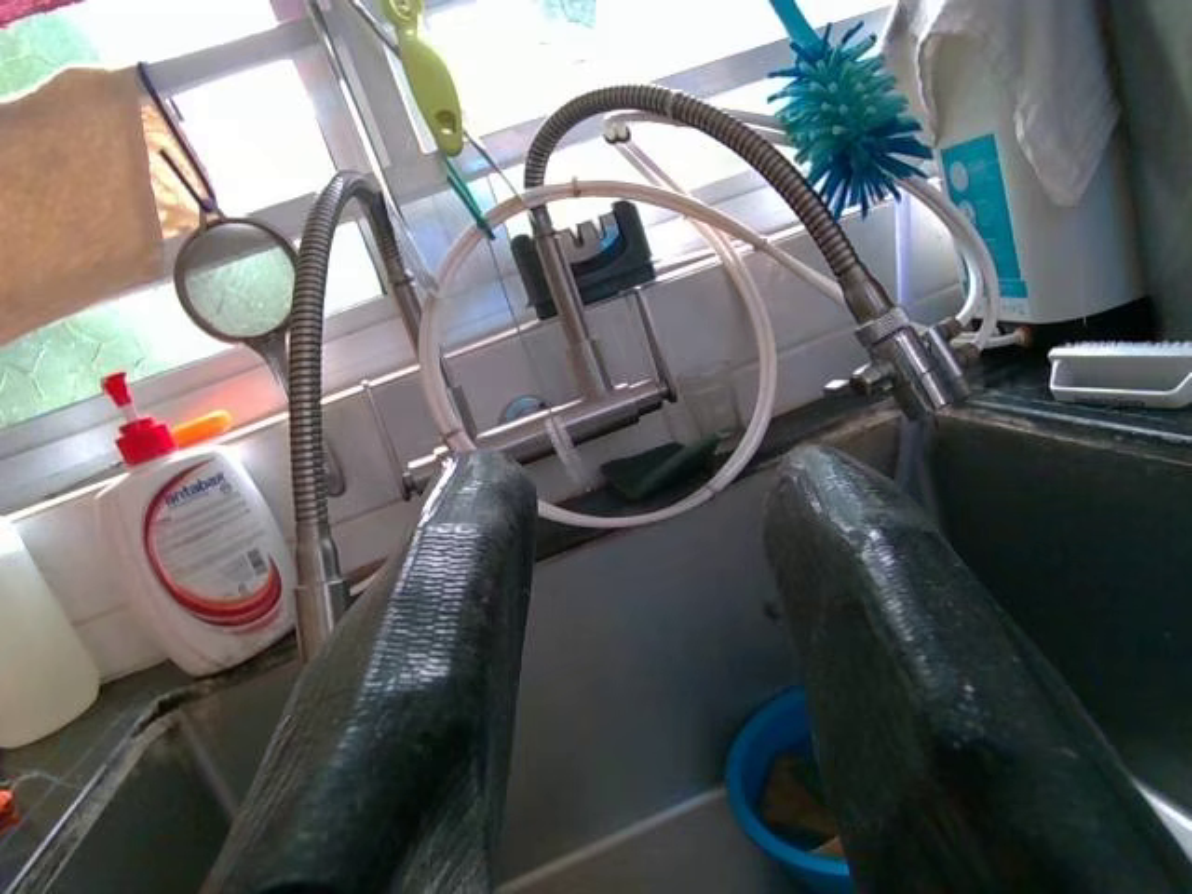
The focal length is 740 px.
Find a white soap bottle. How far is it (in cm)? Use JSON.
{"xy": [189, 522], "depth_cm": 44.8}
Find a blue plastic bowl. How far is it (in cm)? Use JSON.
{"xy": [775, 731], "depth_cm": 51.2}
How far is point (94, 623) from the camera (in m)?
0.493
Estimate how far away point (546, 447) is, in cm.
47.1
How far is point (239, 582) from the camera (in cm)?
45.9
